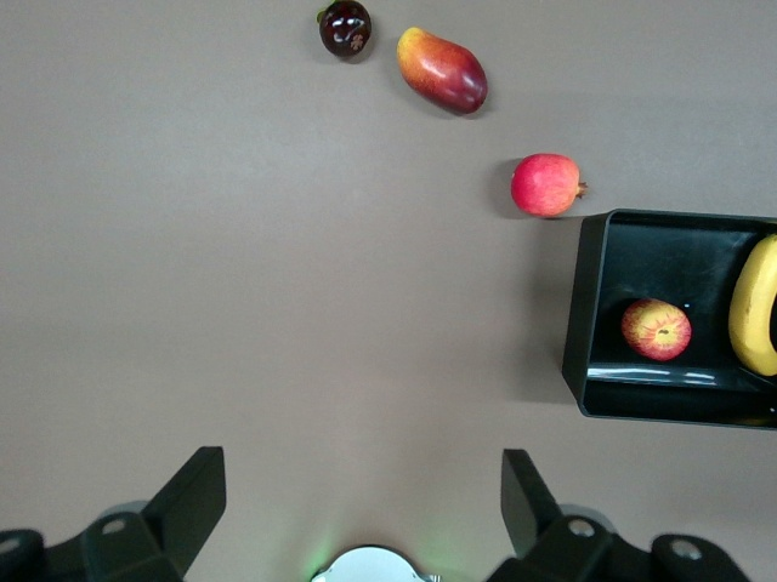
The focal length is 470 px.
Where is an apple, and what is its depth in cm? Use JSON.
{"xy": [658, 329], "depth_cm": 55.5}
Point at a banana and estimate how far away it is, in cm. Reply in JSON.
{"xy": [754, 303], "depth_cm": 56.5}
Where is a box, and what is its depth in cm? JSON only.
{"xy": [584, 315], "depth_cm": 55.8}
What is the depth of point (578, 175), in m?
0.545
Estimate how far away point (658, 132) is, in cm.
58.2
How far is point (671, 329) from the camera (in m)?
0.553
